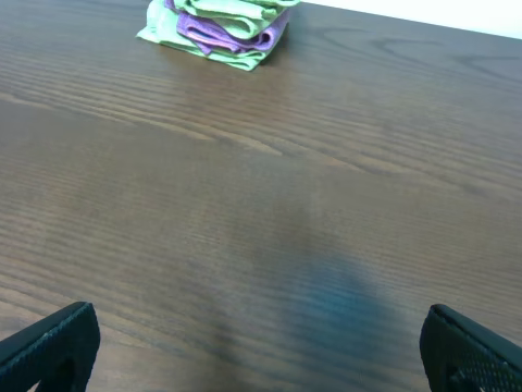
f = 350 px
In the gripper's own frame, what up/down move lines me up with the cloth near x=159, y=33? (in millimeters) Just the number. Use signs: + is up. 62
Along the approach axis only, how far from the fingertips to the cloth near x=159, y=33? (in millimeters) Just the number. 388
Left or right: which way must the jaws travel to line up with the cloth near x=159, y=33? left
